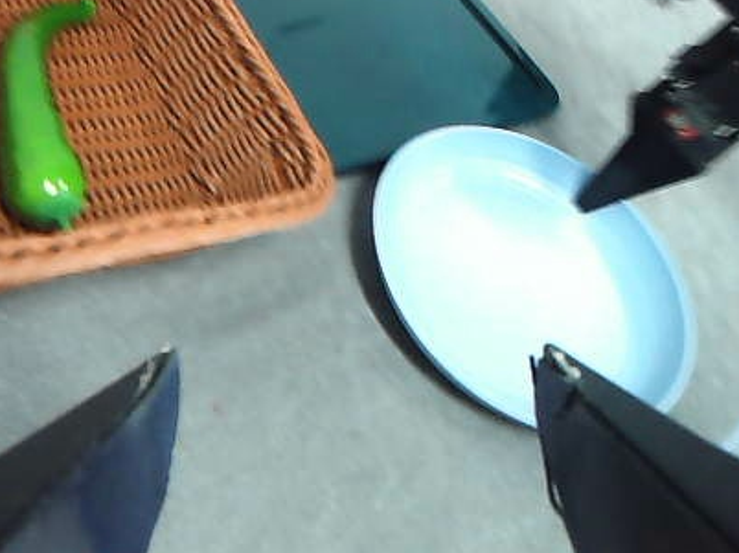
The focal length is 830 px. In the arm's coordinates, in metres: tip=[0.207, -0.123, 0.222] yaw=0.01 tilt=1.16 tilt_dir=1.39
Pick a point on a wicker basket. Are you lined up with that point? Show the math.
Wicker basket: pixel (89, 234)
Spot straight below the gripper: below the image
Error right in the image ≈ -0.046 m
Error up in the image ≈ 0.131 m
Image right, in the arm's axes = (cos(yaw), sin(yaw)) = (cos(0.01), sin(0.01)) = (1.000, 0.010)
Image up, in the arm's axes = (-sin(yaw), cos(yaw)) = (-0.010, 1.000)
Move = error right × image right + error up × image up = -0.046 × (1.000, 0.010) + 0.131 × (-0.010, 1.000) = (-0.047, 0.131) m
Target = tip + move = (0.207, -0.123) + (-0.047, 0.131) = (0.160, 0.008) m
Length of the move = √((-0.047)² + 0.131²) = 0.139 m
Lined up (within 0.02 m)? 0.139 ≥ 0.02, so no
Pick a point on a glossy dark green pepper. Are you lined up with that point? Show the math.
Glossy dark green pepper: pixel (39, 124)
Spot straight below the gripper: below the image
Error right in the image ≈ -0.077 m
Error up in the image ≈ 0.199 m
Image right, in the arm's axes = (cos(yaw), sin(yaw)) = (cos(0.01), sin(0.01)) = (1.000, 0.010)
Image up, in the arm's axes = (-sin(yaw), cos(yaw)) = (-0.010, 1.000)
Move = error right × image right + error up × image up = -0.077 × (1.000, 0.010) + 0.199 × (-0.010, 1.000) = (-0.079, 0.198) m
Target = tip + move = (0.207, -0.123) + (-0.079, 0.198) = (0.128, 0.075) m
Length of the move = √((-0.079)² + 0.198²) = 0.213 m
Lined up (within 0.02 m)? 0.213 ≥ 0.02, so no
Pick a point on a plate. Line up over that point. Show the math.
Plate: pixel (510, 272)
Spot straight below the gripper: below the image
Error right in the image ≈ 0.190 m
Error up in the image ≈ 0.241 m
Image right, in the arm's axes = (cos(yaw), sin(yaw)) = (cos(0.01), sin(0.01)) = (1.000, 0.010)
Image up, in the arm's axes = (-sin(yaw), cos(yaw)) = (-0.010, 1.000)
Move = error right × image right + error up × image up = 0.190 × (1.000, 0.010) + 0.241 × (-0.010, 1.000) = (0.188, 0.243) m
Target = tip + move = (0.207, -0.123) + (0.188, 0.243) = (0.395, 0.120) m
Length of the move = √(0.188² + 0.243²) = 0.307 m
Lined up before the move (within 0.02 m)? 0.307 ≥ 0.02, so no
